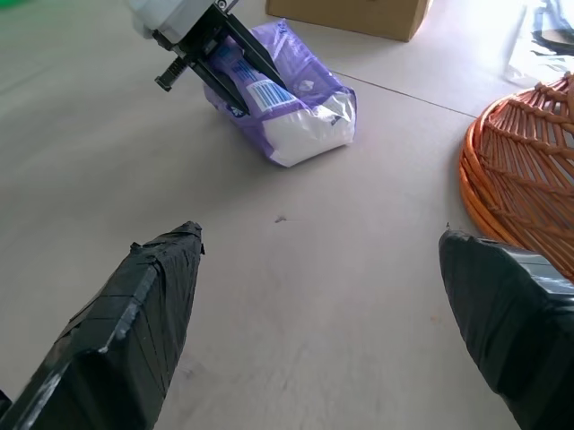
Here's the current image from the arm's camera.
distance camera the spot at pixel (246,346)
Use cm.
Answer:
17.9 cm.
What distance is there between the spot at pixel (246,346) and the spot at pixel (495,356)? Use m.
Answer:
0.129 m.
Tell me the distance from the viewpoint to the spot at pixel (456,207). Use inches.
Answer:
9.3 in.
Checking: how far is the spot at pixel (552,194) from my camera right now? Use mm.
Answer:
190 mm.
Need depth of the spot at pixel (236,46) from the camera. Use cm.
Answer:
24.4 cm.
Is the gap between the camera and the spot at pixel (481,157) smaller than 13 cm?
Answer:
No.
